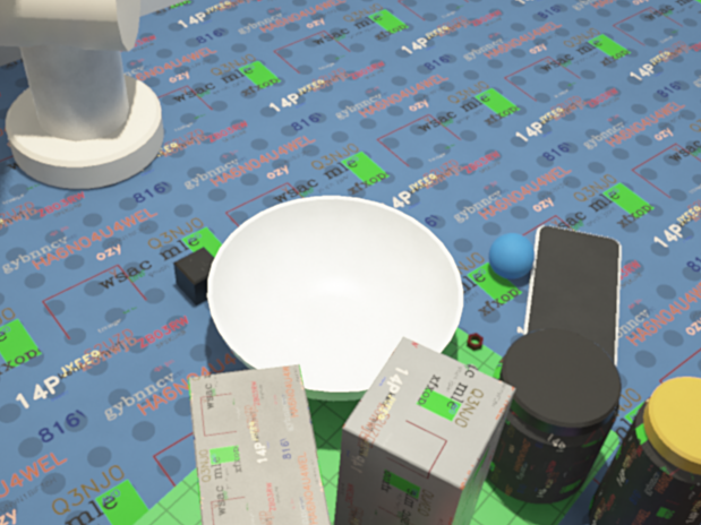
Camera-wise, the jar near (553, 414) or the bowl near (332, 291), which is closer?
The jar.
Camera-wise, the cube near (194, 274) or pixel (689, 7), which is closer?
The cube near (194, 274).
Camera-wise, pixel (552, 93) or the ball near (512, 256), which is closer?
The ball near (512, 256).
